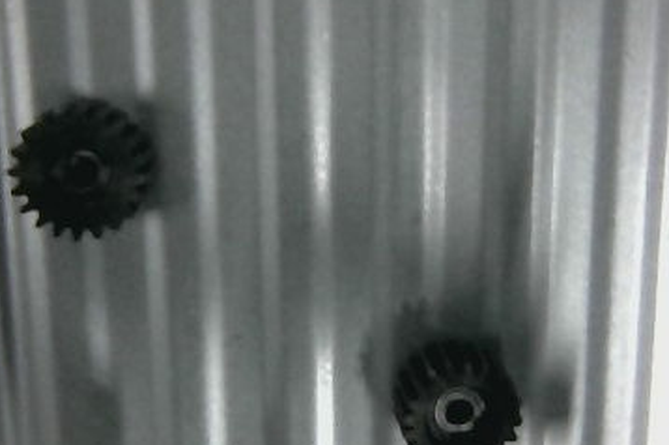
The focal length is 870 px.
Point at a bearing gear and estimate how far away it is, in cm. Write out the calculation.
Position in the image: (85, 169)
Opposite edges: (22, 133), (141, 204)
Apparent size = sqrt((141 - 22)^2 + (204 - 133)^2) = 139 px
Actual size: about 2.1 cm
Distance from the camera = focal length * actual size / apparent size = 870 * 2.1 / 139 = 13.1 cm
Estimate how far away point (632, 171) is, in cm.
15.6
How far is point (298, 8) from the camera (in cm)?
14.6
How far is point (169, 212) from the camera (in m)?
0.151
